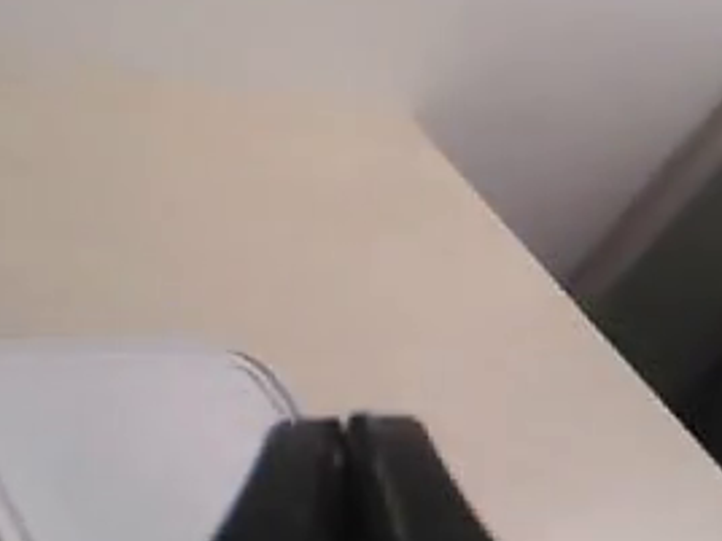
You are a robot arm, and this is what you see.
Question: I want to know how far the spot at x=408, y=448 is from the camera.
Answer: 110mm

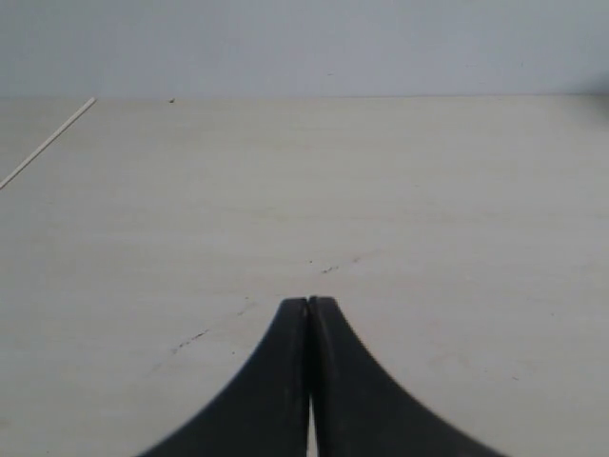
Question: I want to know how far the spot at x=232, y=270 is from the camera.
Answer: 381mm

